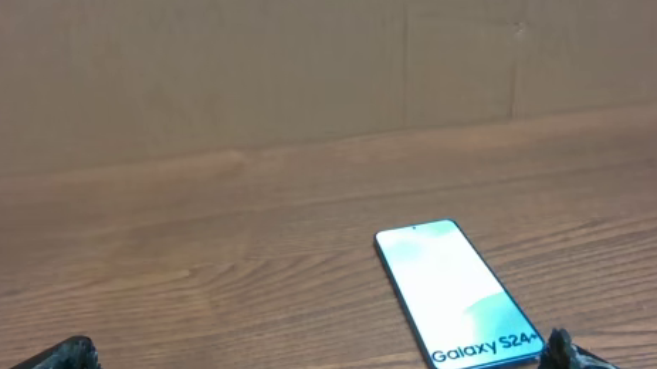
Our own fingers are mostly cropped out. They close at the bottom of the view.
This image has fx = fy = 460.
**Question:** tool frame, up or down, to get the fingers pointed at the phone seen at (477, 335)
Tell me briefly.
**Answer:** It's down in the gripper's frame.

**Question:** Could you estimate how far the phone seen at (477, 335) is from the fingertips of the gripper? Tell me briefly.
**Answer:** I'd put it at 23 cm.

